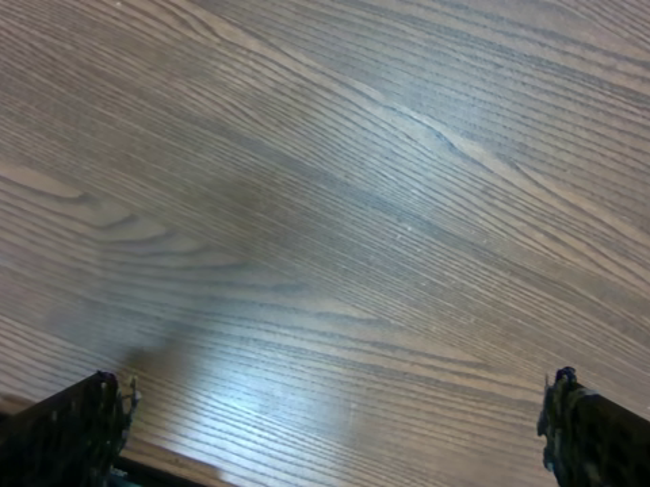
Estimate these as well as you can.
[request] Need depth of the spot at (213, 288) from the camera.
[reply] Roughly 360 millimetres.
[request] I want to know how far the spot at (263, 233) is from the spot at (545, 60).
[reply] It's about 259 millimetres.
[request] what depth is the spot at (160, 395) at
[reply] That's 376 millimetres.
